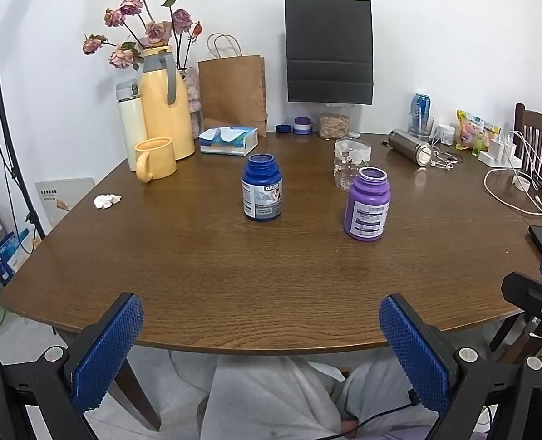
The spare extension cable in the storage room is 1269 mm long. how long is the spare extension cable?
1269 mm
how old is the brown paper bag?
can't tell from a photo
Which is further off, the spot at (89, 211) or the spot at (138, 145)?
The spot at (138, 145).
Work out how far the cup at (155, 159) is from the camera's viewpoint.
573 millimeters.
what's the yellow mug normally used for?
drinking hot drinks
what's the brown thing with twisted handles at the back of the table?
a paper bag
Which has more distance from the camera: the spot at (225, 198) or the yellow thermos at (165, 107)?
The yellow thermos at (165, 107).
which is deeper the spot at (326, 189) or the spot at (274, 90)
The spot at (274, 90).
